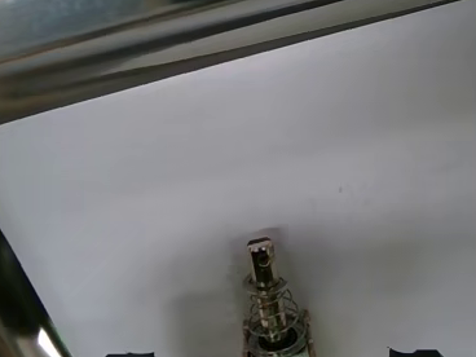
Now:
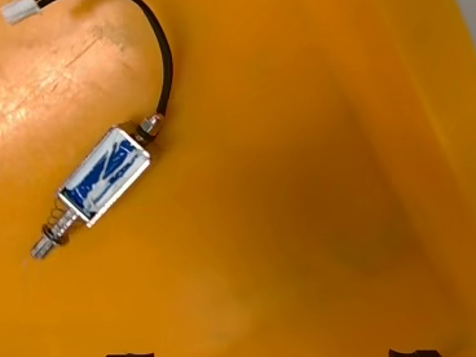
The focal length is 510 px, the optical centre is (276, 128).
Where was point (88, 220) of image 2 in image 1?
out of view
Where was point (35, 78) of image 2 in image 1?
out of view
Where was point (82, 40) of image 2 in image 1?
out of view
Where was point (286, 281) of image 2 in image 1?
out of view
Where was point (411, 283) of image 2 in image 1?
out of view
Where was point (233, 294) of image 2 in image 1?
out of view
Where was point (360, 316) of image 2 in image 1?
out of view
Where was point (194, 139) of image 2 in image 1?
out of view
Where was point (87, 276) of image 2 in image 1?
out of view
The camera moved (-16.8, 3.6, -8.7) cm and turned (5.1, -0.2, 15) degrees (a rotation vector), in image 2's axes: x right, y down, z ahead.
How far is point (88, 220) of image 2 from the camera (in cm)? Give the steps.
In image 1: out of view, so can't triangulate
Depth ≈ 15.6 cm
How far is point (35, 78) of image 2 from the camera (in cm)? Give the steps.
In image 1: out of view, so can't triangulate
Depth ≈ 16.0 cm
